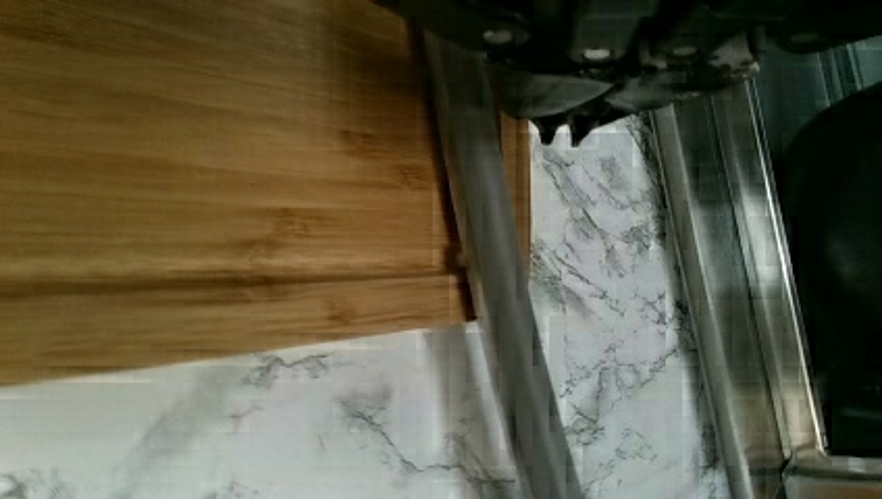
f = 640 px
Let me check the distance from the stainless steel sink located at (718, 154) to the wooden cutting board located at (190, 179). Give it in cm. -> 26.3
